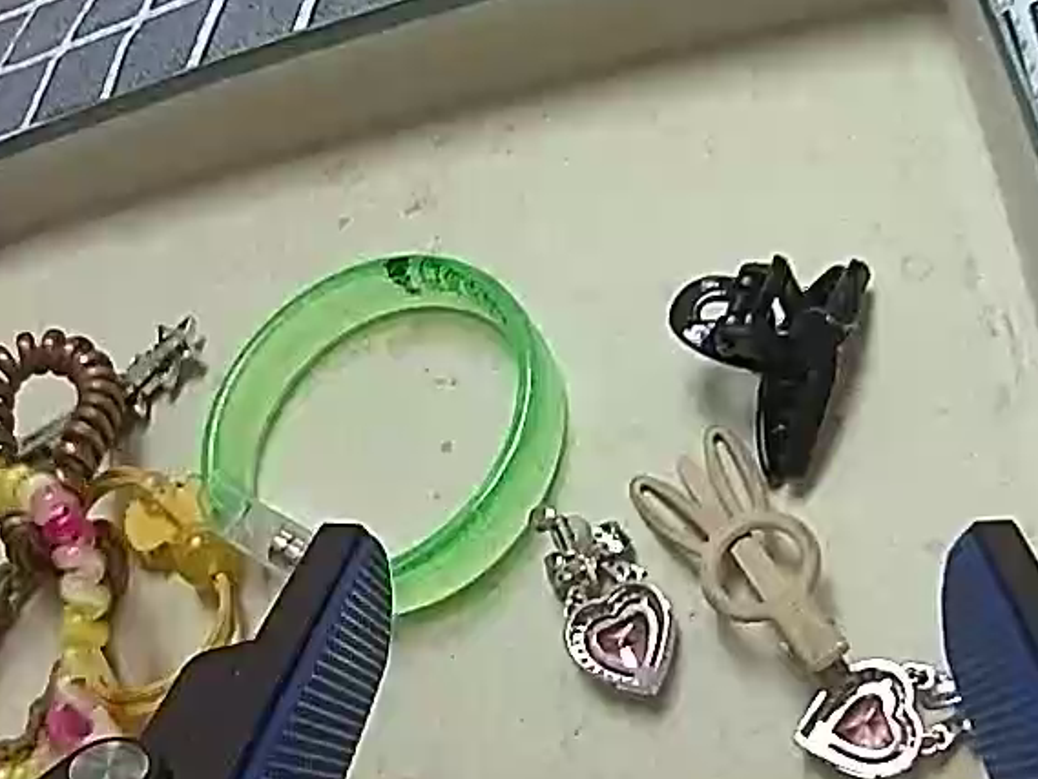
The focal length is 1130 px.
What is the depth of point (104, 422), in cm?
22.0
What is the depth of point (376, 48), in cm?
25.4
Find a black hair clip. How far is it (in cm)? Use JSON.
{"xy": [767, 323], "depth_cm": 18.7}
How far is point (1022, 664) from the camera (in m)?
0.092
